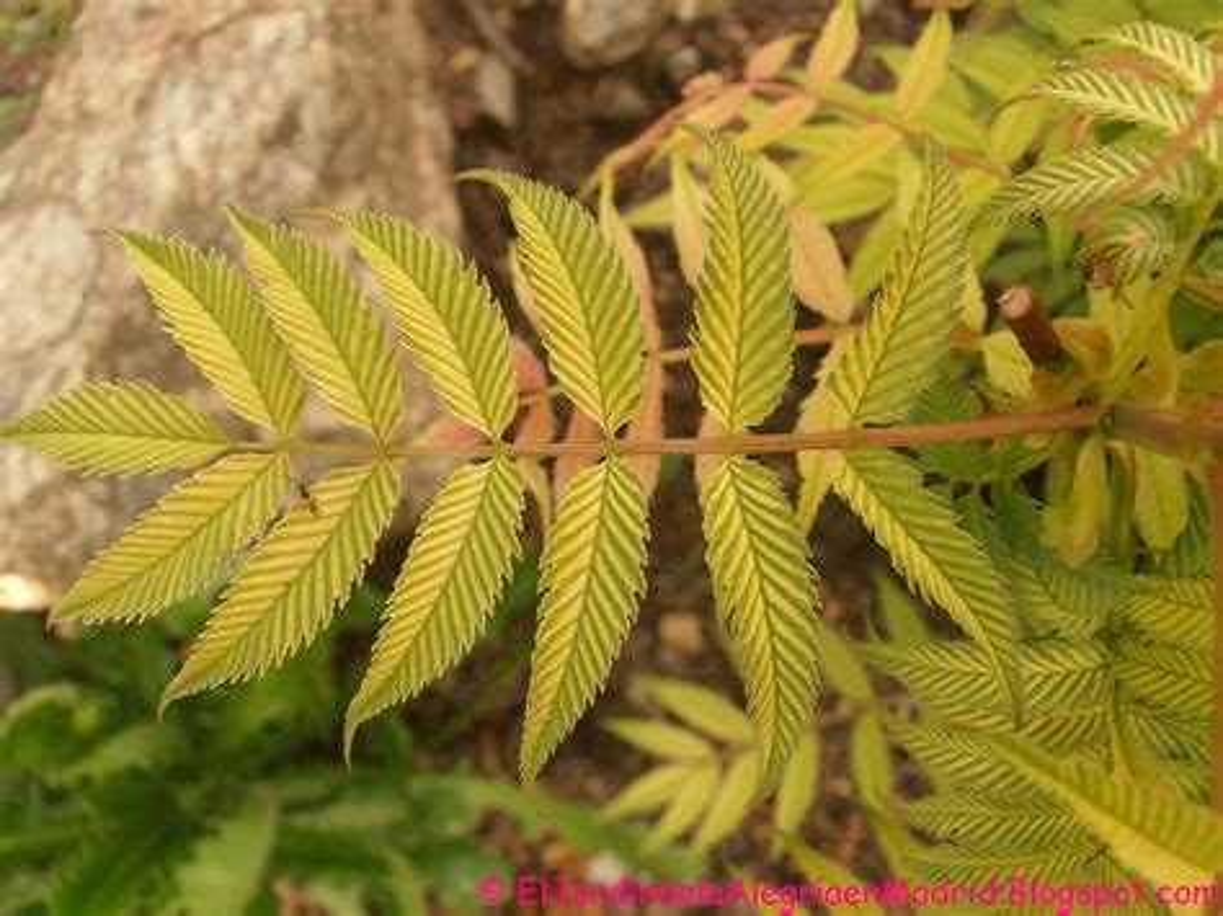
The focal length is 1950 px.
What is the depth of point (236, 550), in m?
0.33
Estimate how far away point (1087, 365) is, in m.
0.34
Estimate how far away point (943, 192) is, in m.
0.31
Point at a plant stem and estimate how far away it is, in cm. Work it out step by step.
Location: (721, 445)
Endpoints: (233, 445), (1100, 414)
Size in the image = sqrt((1100 - 233)**2 + (445 - 414)**2) = 868 px
Physical size ~ 14.2 cm
Depth = focal length * physical size / size in the image = 1950 * 14.2 / 868 = 31.9 cm
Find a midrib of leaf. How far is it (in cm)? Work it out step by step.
Location: (171, 553)
Endpoints: (52, 617), (287, 463)
Size in the image = sqrt((287 - 52)**2 + (617 - 463)**2) = 281 px
Physical size ~ 4.8 cm
Depth = focal length * physical size / size in the image = 1950 * 4.8 / 281 = 33.3 cm
